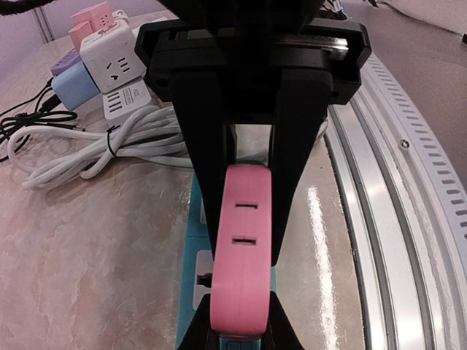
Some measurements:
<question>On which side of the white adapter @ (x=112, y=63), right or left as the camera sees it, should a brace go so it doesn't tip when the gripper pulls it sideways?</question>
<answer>right</answer>
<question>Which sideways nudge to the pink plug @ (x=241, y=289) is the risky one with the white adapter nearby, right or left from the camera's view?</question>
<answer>left</answer>
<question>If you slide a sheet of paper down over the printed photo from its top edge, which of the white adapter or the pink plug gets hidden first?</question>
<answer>the white adapter</answer>
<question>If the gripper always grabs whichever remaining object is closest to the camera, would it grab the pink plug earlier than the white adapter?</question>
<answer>yes</answer>
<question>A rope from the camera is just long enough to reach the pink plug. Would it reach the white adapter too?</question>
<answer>no</answer>
